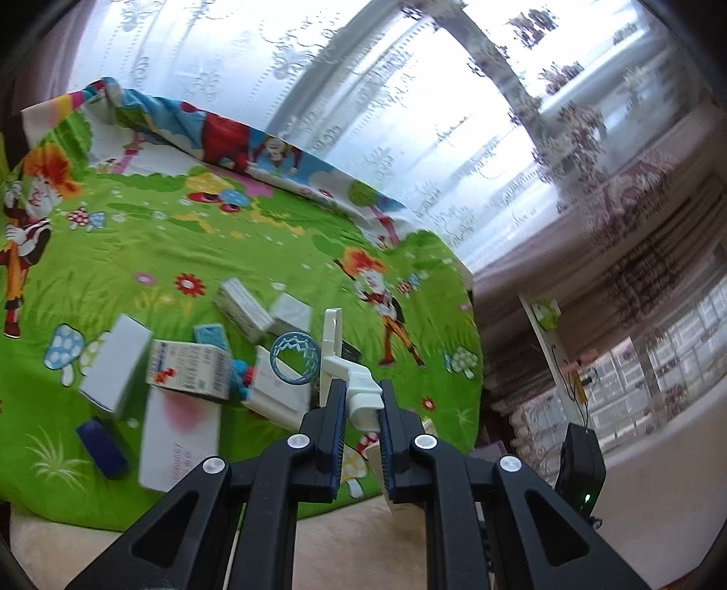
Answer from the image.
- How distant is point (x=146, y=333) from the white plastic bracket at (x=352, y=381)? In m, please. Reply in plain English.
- Somewhere around 0.196 m.
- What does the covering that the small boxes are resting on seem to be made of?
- It seems to be made of printed fabric.
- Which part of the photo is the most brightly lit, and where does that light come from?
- The area of sheer curtains at the top is the brightest, lit by daylight coming from behind them.
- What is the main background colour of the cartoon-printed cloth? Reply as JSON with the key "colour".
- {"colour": "green"}
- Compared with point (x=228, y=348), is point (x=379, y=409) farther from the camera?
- No
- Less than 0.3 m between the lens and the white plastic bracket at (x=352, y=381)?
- Yes
